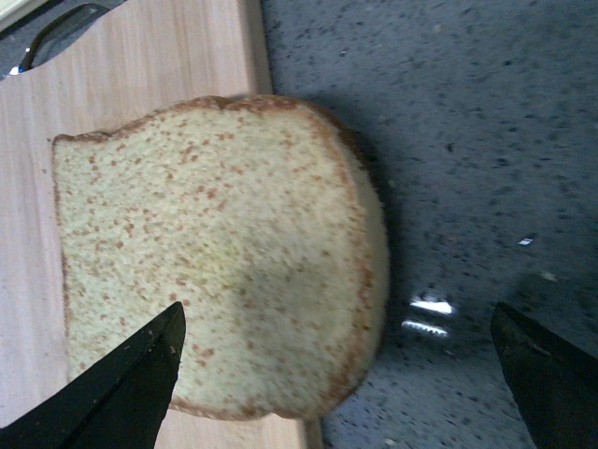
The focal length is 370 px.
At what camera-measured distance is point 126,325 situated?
0.145 meters

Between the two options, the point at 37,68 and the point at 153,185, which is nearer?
the point at 153,185

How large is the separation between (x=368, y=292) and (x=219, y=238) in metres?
0.051

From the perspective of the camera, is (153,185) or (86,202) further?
(86,202)

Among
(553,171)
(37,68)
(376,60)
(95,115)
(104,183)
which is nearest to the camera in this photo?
(553,171)

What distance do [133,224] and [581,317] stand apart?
0.487 feet

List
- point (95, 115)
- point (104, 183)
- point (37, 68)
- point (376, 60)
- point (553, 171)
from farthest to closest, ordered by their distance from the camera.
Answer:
1. point (37, 68)
2. point (95, 115)
3. point (104, 183)
4. point (376, 60)
5. point (553, 171)

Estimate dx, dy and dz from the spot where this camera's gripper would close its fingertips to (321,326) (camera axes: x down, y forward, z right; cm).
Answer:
(0.5, 0.4, -0.2)

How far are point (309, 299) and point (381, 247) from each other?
25 mm

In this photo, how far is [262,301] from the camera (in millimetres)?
113

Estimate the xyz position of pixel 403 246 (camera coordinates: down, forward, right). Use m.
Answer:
(0.006, 0.123, 0.034)

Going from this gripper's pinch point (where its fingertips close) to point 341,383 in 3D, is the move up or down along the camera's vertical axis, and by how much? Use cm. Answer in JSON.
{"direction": "down", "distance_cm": 2.0}

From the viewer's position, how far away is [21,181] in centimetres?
20.9

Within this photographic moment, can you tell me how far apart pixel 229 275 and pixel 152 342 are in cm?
4.0

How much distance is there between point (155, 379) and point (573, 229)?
114mm

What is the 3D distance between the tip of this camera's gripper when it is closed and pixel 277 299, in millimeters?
17

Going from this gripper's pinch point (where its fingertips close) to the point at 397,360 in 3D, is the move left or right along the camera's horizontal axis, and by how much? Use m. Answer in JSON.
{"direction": "right", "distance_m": 0.025}

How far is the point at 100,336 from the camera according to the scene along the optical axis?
0.154 meters

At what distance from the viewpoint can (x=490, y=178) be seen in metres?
0.111

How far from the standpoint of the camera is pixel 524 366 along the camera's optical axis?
8.7cm

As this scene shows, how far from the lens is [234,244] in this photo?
117 millimetres

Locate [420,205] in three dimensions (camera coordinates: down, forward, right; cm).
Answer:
(-0.8, 12.1, 3.9)

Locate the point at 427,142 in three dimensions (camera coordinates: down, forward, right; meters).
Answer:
(-0.028, 0.119, 0.041)

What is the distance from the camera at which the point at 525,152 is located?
0.349ft

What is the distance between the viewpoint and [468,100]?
0.370 feet

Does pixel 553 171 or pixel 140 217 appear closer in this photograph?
pixel 553 171

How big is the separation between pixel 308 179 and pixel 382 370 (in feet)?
0.237
